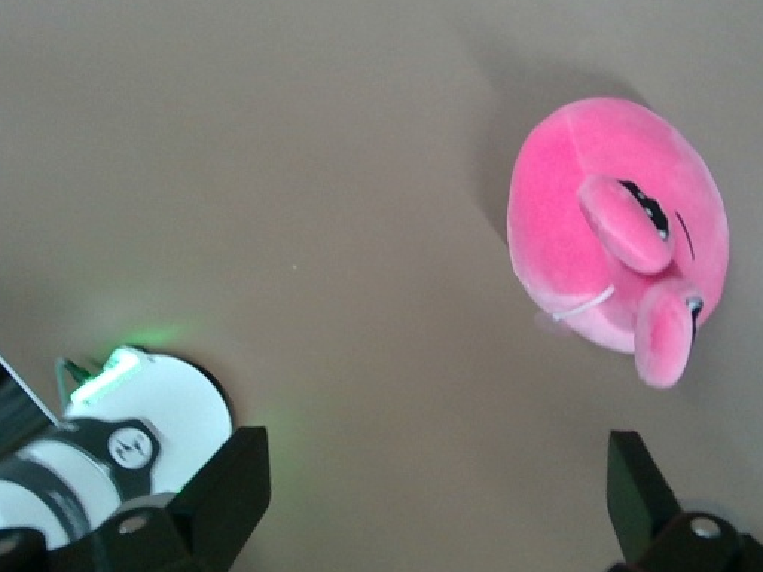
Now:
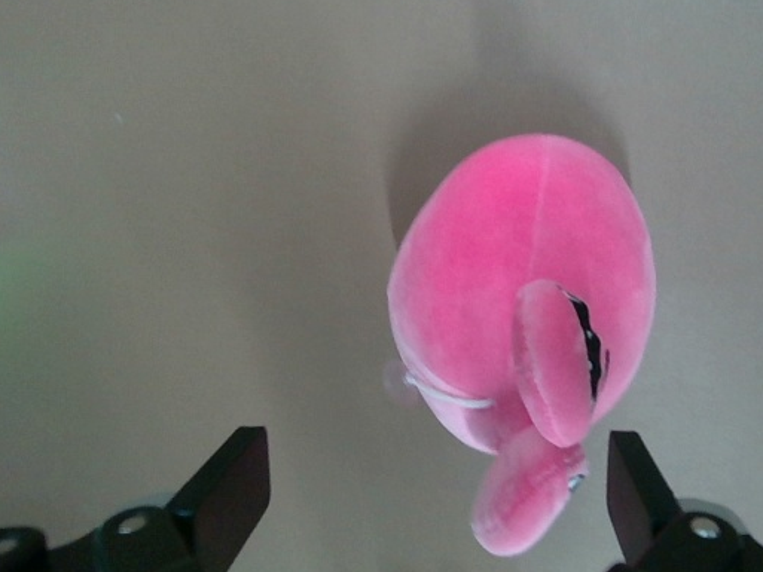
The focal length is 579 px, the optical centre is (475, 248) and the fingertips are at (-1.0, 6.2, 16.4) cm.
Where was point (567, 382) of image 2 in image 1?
[627, 218]
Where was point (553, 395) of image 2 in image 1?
[622, 231]
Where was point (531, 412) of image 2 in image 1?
[619, 255]
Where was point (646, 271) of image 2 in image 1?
[680, 150]
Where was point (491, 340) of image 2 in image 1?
[586, 244]
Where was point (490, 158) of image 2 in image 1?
[531, 140]
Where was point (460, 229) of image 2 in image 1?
[532, 190]
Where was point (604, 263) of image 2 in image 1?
[640, 156]
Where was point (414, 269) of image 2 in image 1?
[518, 238]
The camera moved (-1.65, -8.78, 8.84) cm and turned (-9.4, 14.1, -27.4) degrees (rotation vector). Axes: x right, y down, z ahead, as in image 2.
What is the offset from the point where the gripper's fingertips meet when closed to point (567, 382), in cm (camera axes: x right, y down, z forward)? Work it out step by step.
Match in image 1: (627, 218)
Lens distortion: small
With the camera's turn undone = (627, 218) rotated by (9.4, -14.1, 27.4) degrees = (506, 166)
Disparity in y = 166 - 382 = -216 px
Pixels from centre = 166 - 248 = -82 px
Depth = (focal length · move down - pixels from centre · move ahead) / disparity = (579 · (-8.78) - (-82) · 8.84) / (-216) = (-5083.62 - (-724.88)) / (-216) = -4358.74 / (-216) = 20.2 cm
Right of the camera = (x - centre x) · depth / focal length = (567 - 475) · 20.2 / 579 = 3.2 cm
Down from the camera = (y - centre y) · depth / focal length = (382 - 248) · 20.2 / 579 = 4.7 cm
From the fingertips = (right, down, depth) - fingertips = (3.2, 4.7, 20.2) - (-1.0, 6.2, 16.4) = (4.2, -1.5, 3.8) cm
If I closed now, would that point be between the fingertips? no
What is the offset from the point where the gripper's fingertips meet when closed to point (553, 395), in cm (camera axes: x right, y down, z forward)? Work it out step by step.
Match in image 1: (622, 231)
Lens distortion: small
With the camera's turn undone = (622, 231) rotated by (9.4, -14.1, 27.4) degrees = (496, 175)
Disparity in y = 175 - 395 = -220 px
Pixels from centre = 175 - 248 = -73 px
Depth = (focal length · move down - pixels from centre · move ahead) / disparity = (579 · (-8.78) - (-73) · 8.84) / (-220) = (-5083.62 - (-645.32)) / (-220) = -4438.3 / (-220) = 20.2 cm
Right of the camera = (x - centre x) · depth / focal length = (553 - 475) · 20.2 / 579 = 2.7 cm
Down from the camera = (y - centre y) · depth / focal length = (395 - 248) · 20.2 / 579 = 5.1 cm
From the fingertips = (right, down, depth) - fingertips = (2.7, 5.1, 20.2) - (-1.0, 6.2, 16.4) = (3.7, -1.1, 3.8) cm
If I closed now, would that point be between the fingertips? no
